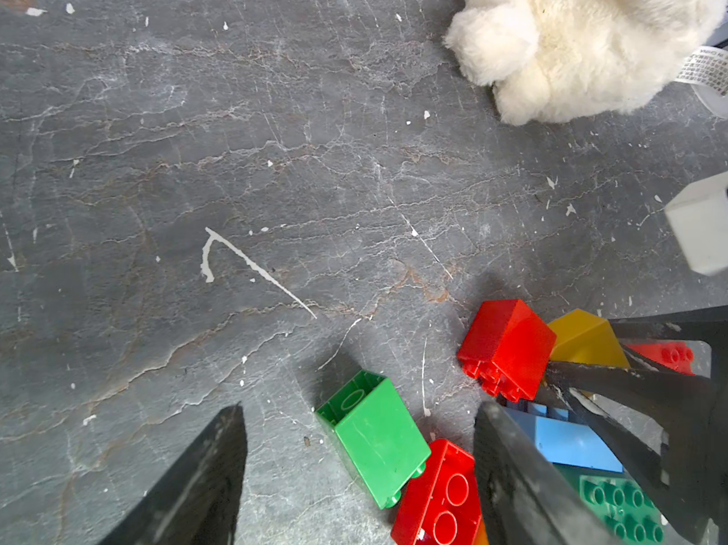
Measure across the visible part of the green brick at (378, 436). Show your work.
Actual size ≈ 3.3 cm
Edge pixels: (347, 456), (411, 417)
Size in the image = sqrt((411 - 347)^2 + (456 - 417)^2) = 75 px
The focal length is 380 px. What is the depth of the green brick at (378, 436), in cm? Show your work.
Distance from the camera = focal length * actual size / size in the image = 380 * 3.3 / 75 = 16.7 cm
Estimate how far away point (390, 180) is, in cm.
23.4
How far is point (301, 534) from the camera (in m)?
0.17
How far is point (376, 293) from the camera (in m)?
0.21
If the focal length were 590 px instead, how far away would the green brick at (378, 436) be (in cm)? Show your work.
Distance from the camera = focal length * actual size / size in the image = 590 * 3.3 / 75 = 26.0 cm
